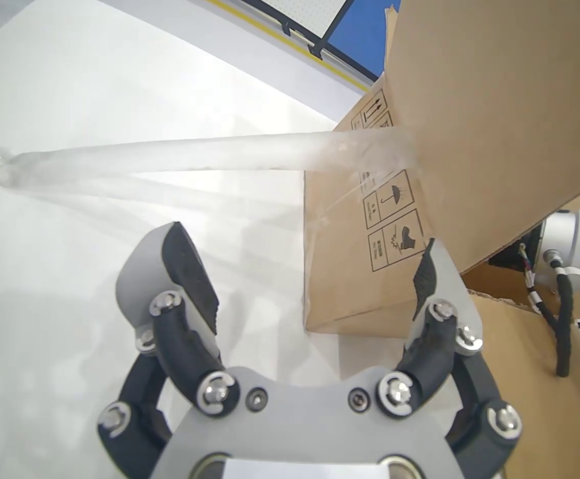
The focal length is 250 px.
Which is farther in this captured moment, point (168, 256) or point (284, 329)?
point (284, 329)

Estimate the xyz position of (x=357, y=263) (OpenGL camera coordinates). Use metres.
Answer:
(0.057, -0.020, -0.204)

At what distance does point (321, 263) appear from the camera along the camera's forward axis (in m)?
0.25

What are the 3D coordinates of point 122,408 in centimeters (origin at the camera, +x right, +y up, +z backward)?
(-4.7, -4.7, -7.0)

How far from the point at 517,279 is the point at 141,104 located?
547 mm

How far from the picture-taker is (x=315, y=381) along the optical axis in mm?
242

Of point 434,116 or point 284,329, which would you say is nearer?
point 434,116

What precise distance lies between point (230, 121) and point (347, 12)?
229.9 cm

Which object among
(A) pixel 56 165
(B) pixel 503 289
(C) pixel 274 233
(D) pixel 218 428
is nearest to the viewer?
(D) pixel 218 428

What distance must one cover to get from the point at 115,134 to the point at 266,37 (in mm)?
2036

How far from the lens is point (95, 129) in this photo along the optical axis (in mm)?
233

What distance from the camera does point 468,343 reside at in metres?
0.08

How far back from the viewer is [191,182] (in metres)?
0.26

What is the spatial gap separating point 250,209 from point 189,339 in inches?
8.71

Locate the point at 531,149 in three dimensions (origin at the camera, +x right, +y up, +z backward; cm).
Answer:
(9.5, 3.5, -8.2)

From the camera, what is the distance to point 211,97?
32.3 centimetres

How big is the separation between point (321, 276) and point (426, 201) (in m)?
0.12

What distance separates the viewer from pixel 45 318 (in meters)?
0.17

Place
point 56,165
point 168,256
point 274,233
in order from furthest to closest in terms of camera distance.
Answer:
point 274,233 → point 56,165 → point 168,256

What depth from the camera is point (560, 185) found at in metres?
0.07

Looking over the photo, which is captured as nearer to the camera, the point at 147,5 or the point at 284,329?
the point at 284,329

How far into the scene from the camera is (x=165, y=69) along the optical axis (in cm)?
30.1

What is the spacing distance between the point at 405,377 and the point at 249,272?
0.21m
